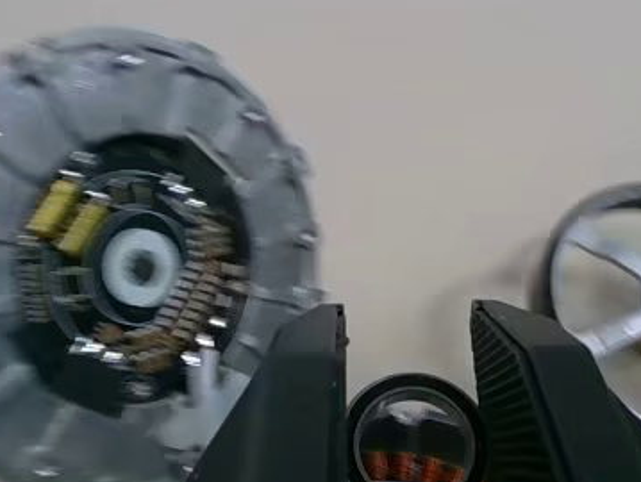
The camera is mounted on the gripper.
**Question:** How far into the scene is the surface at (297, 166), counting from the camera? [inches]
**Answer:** 6.4 inches

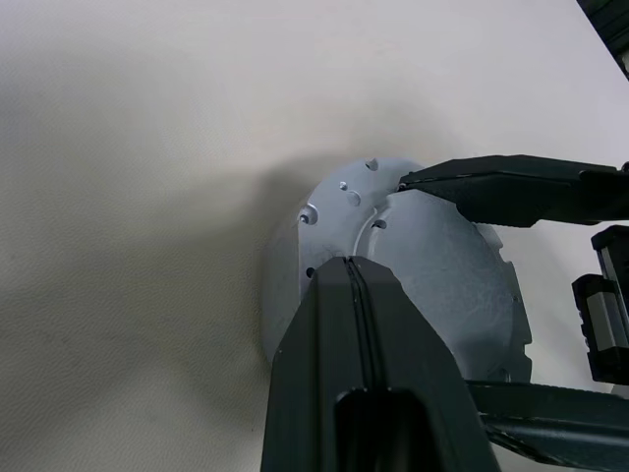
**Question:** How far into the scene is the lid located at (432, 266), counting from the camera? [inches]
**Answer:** 4.8 inches

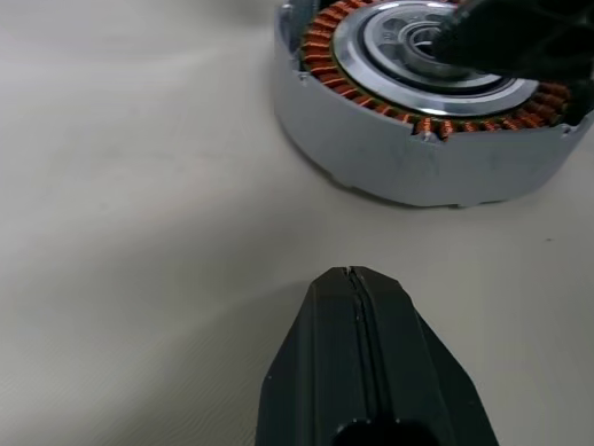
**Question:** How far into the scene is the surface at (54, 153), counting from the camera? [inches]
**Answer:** 5.1 inches

